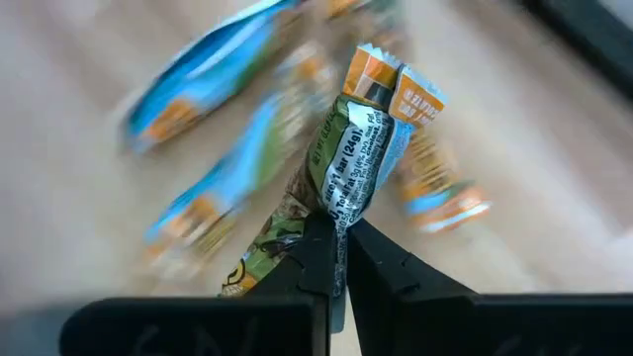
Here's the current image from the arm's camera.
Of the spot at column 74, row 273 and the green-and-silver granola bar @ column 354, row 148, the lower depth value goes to the green-and-silver granola bar @ column 354, row 148.
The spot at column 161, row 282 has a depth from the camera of 18.6 centimeters.
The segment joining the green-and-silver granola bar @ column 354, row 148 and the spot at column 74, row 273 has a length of 19.6 centimeters.
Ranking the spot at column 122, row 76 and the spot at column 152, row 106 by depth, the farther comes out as the spot at column 122, row 76.
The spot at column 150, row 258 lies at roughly 18.8 centimeters from the camera.
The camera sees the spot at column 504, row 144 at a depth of 17.1 centimeters.
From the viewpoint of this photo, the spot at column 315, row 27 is 18.3 centimeters away.
